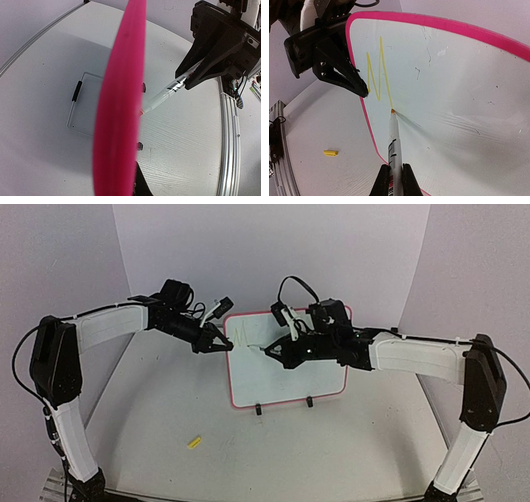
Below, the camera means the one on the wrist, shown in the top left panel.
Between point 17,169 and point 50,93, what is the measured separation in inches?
7.83

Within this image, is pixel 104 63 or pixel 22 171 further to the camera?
pixel 104 63

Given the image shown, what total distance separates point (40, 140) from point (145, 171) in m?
0.24

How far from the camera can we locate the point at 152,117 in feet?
1.14

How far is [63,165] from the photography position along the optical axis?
238 millimetres

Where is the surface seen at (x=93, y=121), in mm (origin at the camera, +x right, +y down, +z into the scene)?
(-77, 58, 304)

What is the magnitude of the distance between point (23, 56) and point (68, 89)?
205mm

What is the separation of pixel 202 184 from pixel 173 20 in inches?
26.68

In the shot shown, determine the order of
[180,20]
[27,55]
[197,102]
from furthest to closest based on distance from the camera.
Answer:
[180,20]
[197,102]
[27,55]

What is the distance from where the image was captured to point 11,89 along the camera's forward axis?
28.0cm

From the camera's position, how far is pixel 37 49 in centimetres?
36.3

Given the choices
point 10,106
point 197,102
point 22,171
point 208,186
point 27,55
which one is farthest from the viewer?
point 197,102

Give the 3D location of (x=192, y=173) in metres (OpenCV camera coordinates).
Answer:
(0.172, 0.201, 0.295)

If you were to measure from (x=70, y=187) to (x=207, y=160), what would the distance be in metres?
0.35

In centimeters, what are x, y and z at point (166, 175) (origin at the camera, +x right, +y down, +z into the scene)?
(9.2, 18.8, 27.9)

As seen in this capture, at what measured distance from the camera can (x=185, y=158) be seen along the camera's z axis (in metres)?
0.31

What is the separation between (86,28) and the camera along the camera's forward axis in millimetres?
464

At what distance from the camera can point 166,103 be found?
1.257 feet

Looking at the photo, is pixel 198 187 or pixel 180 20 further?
pixel 180 20

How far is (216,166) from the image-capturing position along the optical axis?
318mm

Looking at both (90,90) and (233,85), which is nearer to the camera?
(90,90)

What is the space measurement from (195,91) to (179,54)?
0.580 feet

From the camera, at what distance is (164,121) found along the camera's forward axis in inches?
13.86
